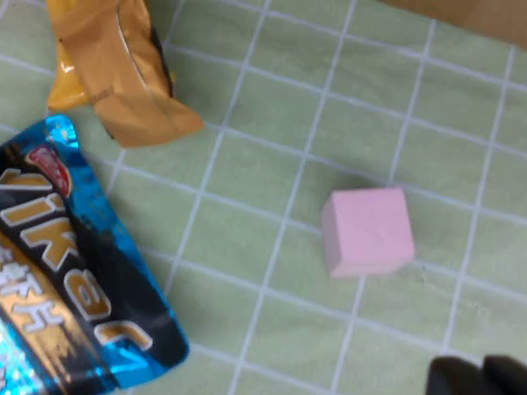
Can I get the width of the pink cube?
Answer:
approximately 4.7 centimeters
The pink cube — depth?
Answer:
approximately 35.2 centimeters
